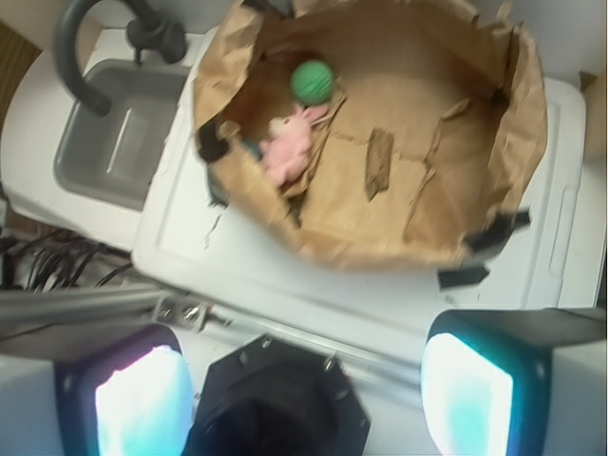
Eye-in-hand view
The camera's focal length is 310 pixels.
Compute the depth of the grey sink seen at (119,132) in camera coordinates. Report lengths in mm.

382 millimetres

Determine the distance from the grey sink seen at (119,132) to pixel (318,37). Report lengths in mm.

264 millimetres

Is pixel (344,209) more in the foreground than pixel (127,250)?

yes

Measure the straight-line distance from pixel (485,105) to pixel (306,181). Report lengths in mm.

181 millimetres

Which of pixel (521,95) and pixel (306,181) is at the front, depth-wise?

pixel (521,95)

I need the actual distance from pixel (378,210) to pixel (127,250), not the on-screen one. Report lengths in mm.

278 millimetres

